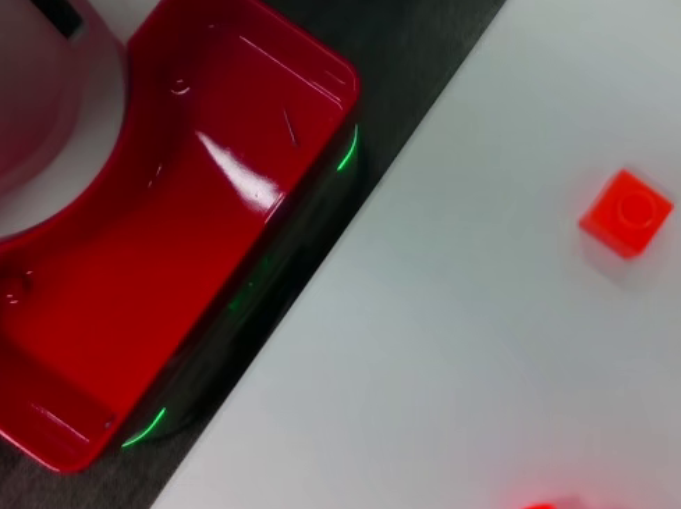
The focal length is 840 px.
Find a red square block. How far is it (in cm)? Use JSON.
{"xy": [625, 213], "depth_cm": 20.1}
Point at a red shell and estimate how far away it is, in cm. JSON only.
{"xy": [165, 271], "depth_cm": 71.8}
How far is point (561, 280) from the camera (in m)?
0.203
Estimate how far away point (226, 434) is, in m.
0.193
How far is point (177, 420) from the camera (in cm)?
77.5
